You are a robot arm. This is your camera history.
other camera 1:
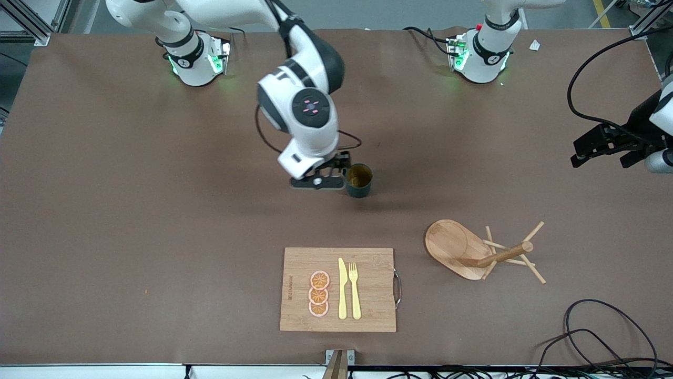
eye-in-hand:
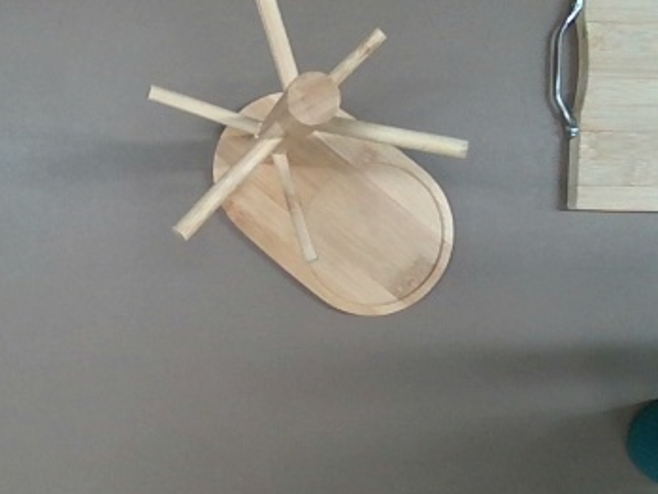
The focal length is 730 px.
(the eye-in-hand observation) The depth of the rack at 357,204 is 24.4 inches.
